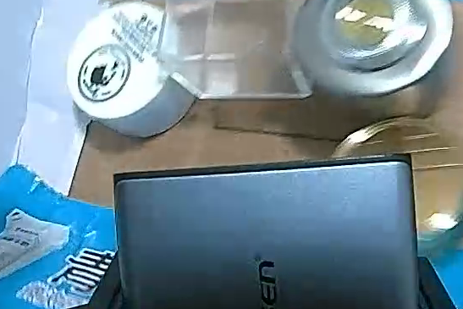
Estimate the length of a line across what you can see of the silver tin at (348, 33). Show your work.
Actual size ≈ 6.9 cm
Edges: (294, 25), (449, 50)
Apparent size = √((449 − 294)² + (50 − 25)²) = 157 px
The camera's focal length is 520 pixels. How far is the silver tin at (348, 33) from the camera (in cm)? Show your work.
Depth = focal length × actual size / apparent size = 520 × 6.9 / 157 = 22.9 cm
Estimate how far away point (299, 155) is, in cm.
27.1
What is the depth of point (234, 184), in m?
0.096
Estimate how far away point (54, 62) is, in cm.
29.9
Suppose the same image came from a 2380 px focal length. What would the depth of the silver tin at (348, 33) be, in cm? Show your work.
Depth = focal length × actual size / apparent size = 2380 × 6.9 / 157 = 104.6 cm
